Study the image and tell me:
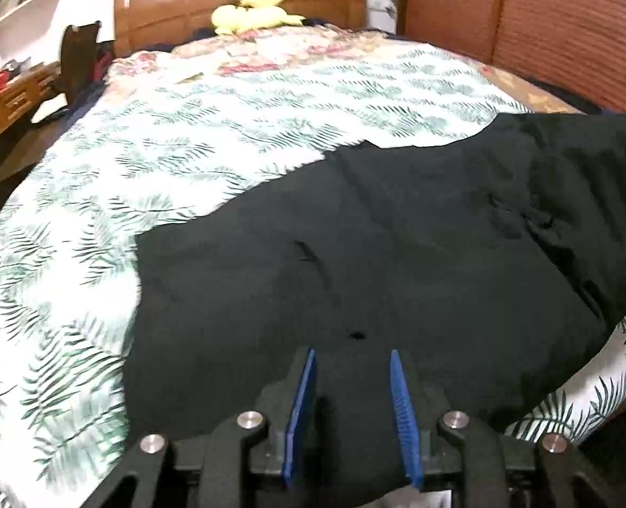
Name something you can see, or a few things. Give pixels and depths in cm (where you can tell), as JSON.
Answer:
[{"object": "yellow plush toy", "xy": [252, 13], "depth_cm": 135.5}, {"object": "black garment", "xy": [412, 259], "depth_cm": 23.4}, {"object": "bed", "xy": [64, 345]}]

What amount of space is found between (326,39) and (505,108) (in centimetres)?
106.4

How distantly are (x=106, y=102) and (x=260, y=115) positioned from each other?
73.9cm

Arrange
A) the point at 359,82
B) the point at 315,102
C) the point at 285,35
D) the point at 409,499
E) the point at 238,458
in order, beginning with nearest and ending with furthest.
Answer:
the point at 238,458 < the point at 409,499 < the point at 315,102 < the point at 359,82 < the point at 285,35

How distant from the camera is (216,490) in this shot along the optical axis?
0.05 metres

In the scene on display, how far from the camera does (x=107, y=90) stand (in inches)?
39.37

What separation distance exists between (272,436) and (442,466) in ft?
0.14

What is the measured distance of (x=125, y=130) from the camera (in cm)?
59.0

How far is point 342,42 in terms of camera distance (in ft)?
4.25

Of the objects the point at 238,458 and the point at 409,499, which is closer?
the point at 238,458

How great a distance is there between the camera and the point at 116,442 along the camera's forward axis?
0.15 meters

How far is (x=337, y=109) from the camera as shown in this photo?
59.1 centimetres

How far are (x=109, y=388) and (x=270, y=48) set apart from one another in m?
1.47

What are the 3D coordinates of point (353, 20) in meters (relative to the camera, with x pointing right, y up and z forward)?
(0.193, 1.441, 1.640)

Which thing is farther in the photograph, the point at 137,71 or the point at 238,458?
the point at 137,71

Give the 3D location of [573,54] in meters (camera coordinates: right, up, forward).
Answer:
(0.763, 0.643, 0.632)

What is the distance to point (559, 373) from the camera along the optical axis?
146 mm

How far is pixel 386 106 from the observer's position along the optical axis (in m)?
0.60
